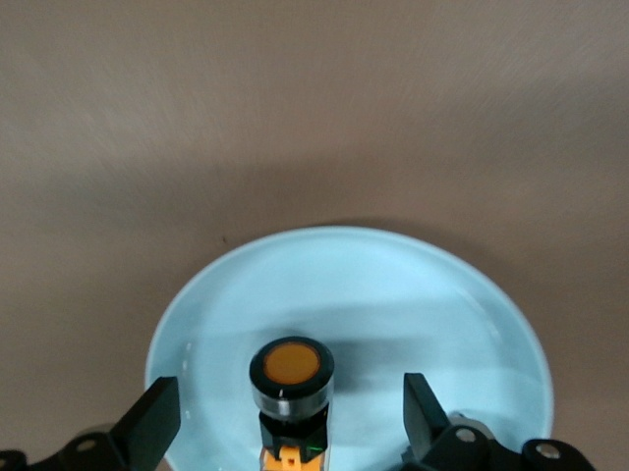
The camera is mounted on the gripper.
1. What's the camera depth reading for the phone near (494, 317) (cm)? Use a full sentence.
The camera can't see the phone from here.
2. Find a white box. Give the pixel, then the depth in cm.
This image doesn't seem to have a white box in it.
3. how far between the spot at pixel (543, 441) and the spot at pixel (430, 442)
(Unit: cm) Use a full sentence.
The distance of the spot at pixel (543, 441) from the spot at pixel (430, 442) is about 3.0 centimetres.
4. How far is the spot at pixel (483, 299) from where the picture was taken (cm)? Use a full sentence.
Along the camera's viewing axis, the spot at pixel (483, 299) is 16.6 centimetres out.
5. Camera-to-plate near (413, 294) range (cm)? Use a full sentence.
The plate near (413, 294) is at a depth of 17.4 centimetres.
